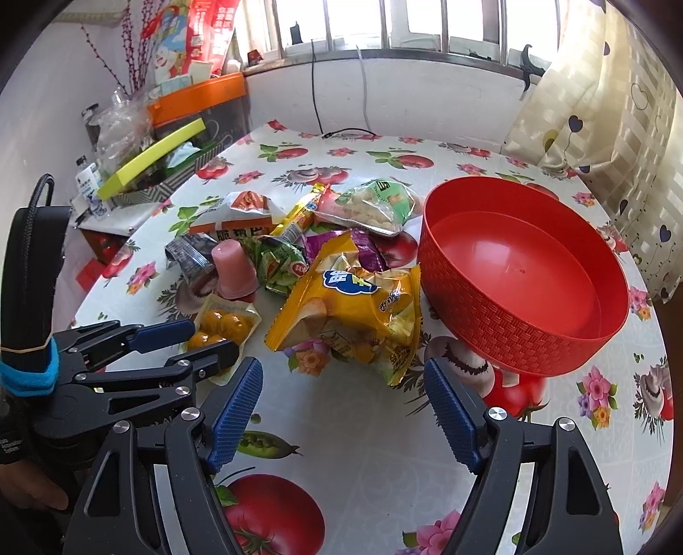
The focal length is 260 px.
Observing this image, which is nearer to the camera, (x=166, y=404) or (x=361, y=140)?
(x=166, y=404)

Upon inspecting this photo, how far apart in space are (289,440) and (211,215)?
0.206m

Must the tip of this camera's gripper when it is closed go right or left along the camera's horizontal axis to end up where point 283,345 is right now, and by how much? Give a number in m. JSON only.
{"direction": "left", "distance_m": 0.031}

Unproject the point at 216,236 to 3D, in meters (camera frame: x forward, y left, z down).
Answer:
(0.234, 0.122, -0.053)

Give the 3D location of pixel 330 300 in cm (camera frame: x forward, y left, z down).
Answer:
(13.4, 0.6, 0.5)

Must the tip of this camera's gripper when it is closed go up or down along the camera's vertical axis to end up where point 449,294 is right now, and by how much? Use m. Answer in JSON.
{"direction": "up", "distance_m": 0.034}

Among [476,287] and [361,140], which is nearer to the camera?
[476,287]

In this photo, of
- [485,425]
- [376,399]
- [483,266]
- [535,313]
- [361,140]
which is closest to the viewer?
[485,425]

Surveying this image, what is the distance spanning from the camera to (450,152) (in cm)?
44.9

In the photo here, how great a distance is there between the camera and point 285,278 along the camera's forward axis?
203 millimetres

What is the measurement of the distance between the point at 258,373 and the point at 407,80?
655 millimetres

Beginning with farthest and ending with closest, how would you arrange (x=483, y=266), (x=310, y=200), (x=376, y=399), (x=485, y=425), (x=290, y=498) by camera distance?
(x=310, y=200)
(x=483, y=266)
(x=376, y=399)
(x=290, y=498)
(x=485, y=425)

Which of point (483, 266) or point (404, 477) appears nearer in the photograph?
point (404, 477)

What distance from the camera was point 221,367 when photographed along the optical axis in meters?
0.154

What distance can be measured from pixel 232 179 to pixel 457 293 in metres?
0.426

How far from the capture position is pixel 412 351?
151 millimetres

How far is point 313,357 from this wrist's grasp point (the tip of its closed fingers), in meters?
0.059

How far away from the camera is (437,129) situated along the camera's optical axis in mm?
518

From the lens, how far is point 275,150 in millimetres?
500

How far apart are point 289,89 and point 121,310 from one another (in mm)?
664

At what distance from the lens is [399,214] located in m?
0.234

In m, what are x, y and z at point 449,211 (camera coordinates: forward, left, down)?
(0.261, -0.118, -0.086)

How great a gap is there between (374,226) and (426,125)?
488mm

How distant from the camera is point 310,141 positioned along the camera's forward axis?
1.737ft

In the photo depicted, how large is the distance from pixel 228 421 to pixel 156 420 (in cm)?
4.2

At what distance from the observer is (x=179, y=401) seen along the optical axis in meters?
0.091

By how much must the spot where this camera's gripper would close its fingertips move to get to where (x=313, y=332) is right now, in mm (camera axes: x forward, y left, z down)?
(5, 15, -15)
